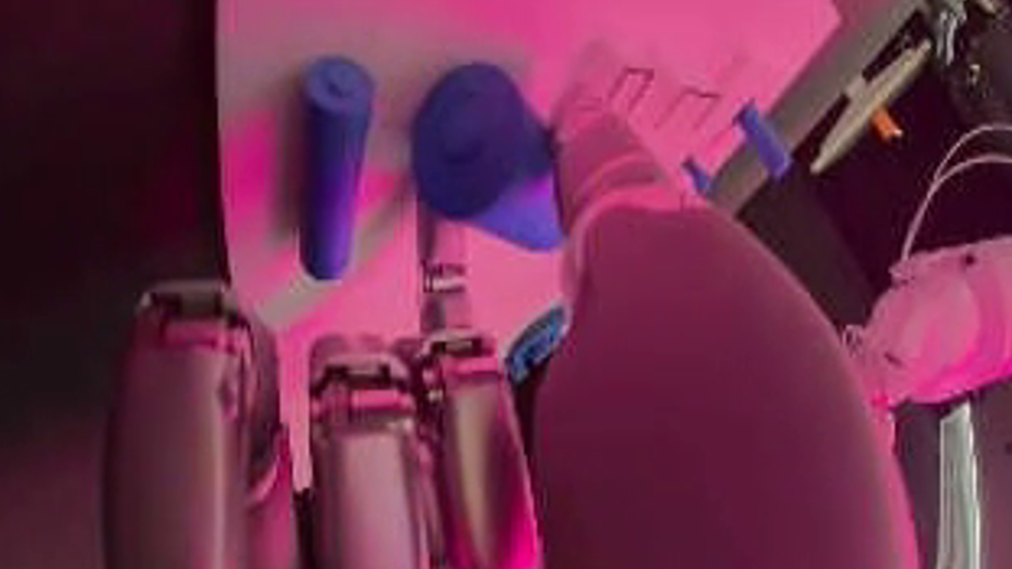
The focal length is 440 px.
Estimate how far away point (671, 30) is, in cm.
15.2
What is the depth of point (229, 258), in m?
0.100
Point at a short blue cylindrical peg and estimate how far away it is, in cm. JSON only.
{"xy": [333, 164], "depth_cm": 8.3}
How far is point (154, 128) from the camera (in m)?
0.066
